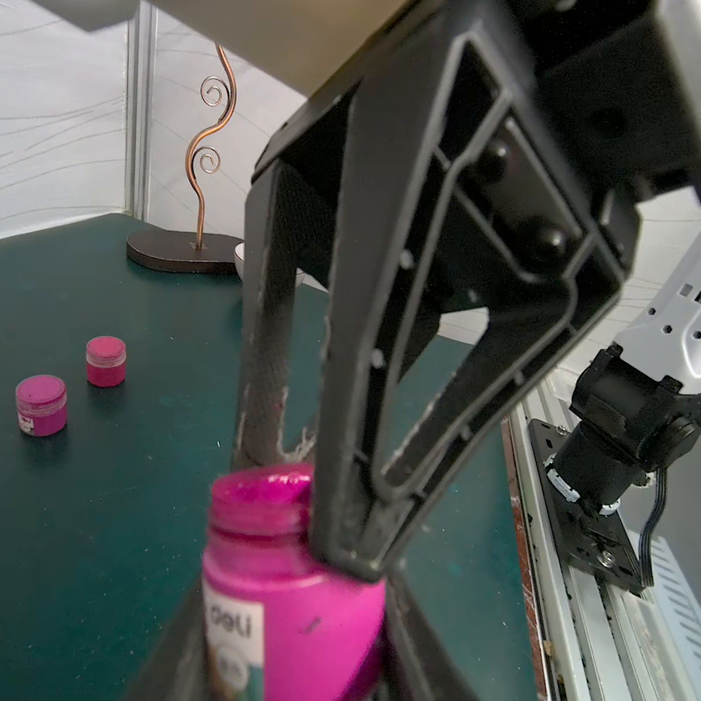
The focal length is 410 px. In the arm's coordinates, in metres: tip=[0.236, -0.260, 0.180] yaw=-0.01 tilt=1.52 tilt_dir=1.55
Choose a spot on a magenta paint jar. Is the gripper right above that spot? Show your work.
Magenta paint jar: pixel (292, 617)
Where the gripper would land: (304, 586)
Offset right in the image ~ -0.007 m
Offset up in the image ~ -0.020 m
Image right, in the arm's axes = (cos(yaw), sin(yaw)) = (cos(-0.01), sin(-0.01)) = (1.000, -0.010)
Image up, in the arm's axes = (-sin(yaw), cos(yaw)) = (0.010, 1.000)
Move = offset right * image right + offset up * image up = -0.007 * (1.000, -0.010) + (-0.020) * (0.010, 1.000) = (-0.007, -0.020) m
New position = tip + move = (0.236, -0.260) + (-0.007, -0.020) = (0.229, -0.280) m
Length of the move = sqrt((-0.007)**2 + (-0.020)**2) = 0.021 m
Lined up (within 0.02 m)? 0.021 >= 0.02, so no
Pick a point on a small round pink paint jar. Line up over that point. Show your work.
Small round pink paint jar: pixel (39, 390)
Where the gripper would land: (304, 586)
Offset right in the image ~ -0.178 m
Offset up in the image ~ 0.200 m
Image right, in the arm's axes = (cos(yaw), sin(yaw)) = (cos(-0.01), sin(-0.01)) = (1.000, -0.010)
Image up, in the arm's axes = (-sin(yaw), cos(yaw)) = (0.010, 1.000)
Move = offset right * image right + offset up * image up = -0.178 * (1.000, -0.010) + 0.200 * (0.010, 1.000) = (-0.176, 0.202) m
New position = tip + move = (0.236, -0.260) + (-0.176, 0.202) = (0.060, -0.058) m
Length of the move = sqrt((-0.176)**2 + 0.202**2) = 0.268 m
Already lined up (within 0.02 m)? 0.268 >= 0.02, so no
